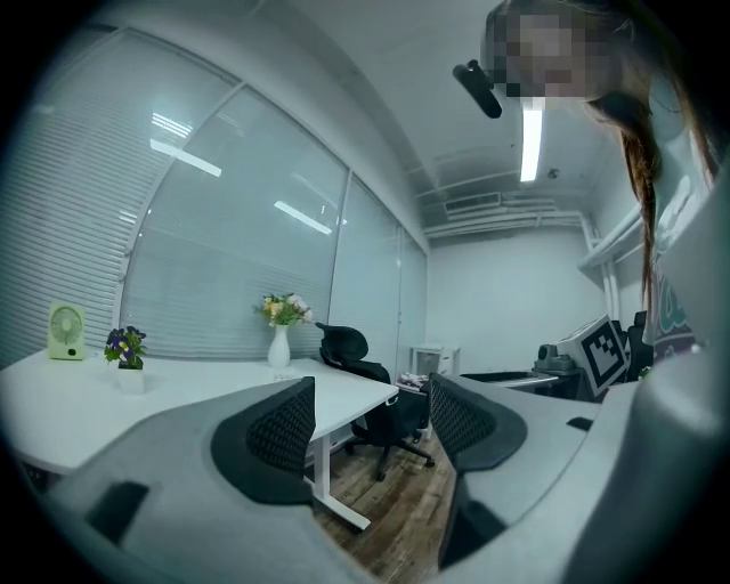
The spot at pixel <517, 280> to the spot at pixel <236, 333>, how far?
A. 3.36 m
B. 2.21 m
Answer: A.
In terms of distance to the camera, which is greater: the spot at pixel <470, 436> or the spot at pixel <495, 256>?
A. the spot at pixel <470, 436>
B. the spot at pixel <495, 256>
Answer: B.
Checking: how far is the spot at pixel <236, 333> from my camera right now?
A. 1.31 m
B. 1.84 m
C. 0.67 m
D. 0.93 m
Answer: C.
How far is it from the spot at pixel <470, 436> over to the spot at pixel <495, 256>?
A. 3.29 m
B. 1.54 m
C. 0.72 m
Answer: A.
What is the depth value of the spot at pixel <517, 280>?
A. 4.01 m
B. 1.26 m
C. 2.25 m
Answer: C.
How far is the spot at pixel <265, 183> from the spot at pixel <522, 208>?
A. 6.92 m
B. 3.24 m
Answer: B.
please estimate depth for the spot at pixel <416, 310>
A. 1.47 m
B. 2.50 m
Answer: B.
